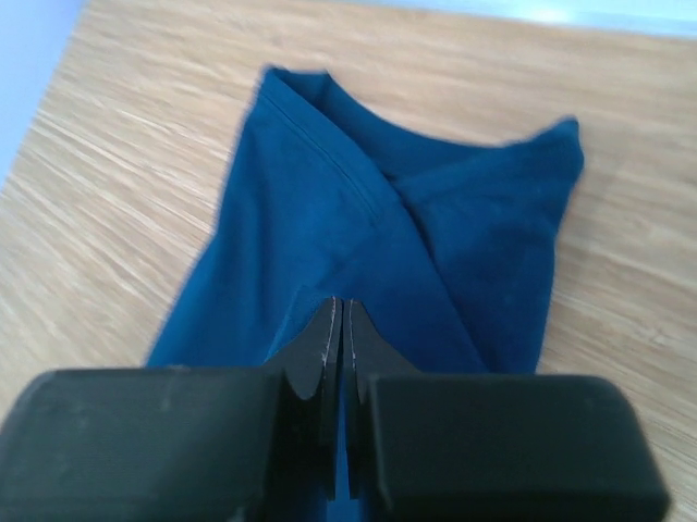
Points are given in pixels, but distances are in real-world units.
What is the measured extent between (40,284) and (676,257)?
407 mm

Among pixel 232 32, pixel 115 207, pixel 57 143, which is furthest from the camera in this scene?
pixel 57 143

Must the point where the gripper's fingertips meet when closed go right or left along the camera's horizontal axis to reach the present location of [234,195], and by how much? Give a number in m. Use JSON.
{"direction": "left", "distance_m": 0.055}

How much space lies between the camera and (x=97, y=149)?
0.337 meters

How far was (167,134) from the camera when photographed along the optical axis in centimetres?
29.7

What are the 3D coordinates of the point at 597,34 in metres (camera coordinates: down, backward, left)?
(-0.093, -0.173, -0.101)

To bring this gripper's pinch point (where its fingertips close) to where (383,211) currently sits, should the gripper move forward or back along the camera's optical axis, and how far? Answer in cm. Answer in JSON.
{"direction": "forward", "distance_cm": 3.1}

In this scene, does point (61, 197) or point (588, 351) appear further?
point (61, 197)

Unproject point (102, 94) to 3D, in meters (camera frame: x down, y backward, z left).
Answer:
(-0.139, -0.351, 0.206)

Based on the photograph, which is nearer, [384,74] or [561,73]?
[561,73]

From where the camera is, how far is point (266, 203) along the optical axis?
21.1 cm

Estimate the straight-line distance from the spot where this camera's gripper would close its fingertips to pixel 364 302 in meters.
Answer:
0.033

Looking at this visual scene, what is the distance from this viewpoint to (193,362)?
20.6 centimetres

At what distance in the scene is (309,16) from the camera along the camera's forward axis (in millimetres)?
254

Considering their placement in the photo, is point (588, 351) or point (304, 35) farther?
point (304, 35)

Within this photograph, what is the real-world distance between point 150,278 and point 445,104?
207mm

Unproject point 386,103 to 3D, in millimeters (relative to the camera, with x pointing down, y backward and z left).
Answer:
(-79, -214, -18)

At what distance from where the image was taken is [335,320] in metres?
0.120

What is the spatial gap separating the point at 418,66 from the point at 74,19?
1.260 feet

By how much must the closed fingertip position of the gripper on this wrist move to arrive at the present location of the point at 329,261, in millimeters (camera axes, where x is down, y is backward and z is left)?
(-17, -43, 7)

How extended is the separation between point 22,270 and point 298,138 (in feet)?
0.985

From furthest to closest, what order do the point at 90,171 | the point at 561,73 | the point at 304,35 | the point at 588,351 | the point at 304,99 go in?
the point at 90,171
the point at 304,35
the point at 304,99
the point at 561,73
the point at 588,351

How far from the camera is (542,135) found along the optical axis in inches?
5.95

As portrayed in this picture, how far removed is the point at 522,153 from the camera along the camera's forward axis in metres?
0.153

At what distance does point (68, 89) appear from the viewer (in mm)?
383

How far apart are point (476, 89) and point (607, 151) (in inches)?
2.47
